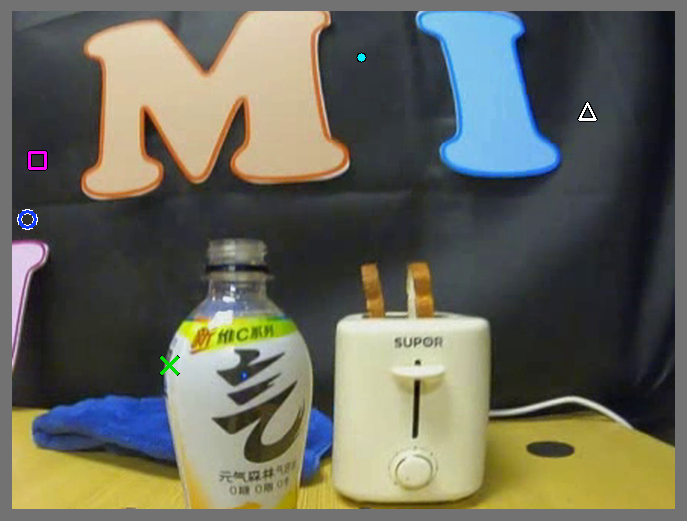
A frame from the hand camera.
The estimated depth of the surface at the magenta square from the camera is 68.7 cm.
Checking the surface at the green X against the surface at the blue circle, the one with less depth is the surface at the green X.
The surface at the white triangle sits 65.4 cm from the camera.
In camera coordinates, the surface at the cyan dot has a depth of 66.4 cm.
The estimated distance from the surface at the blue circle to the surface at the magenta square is 11.6 cm.
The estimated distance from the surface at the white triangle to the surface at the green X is 71.8 cm.
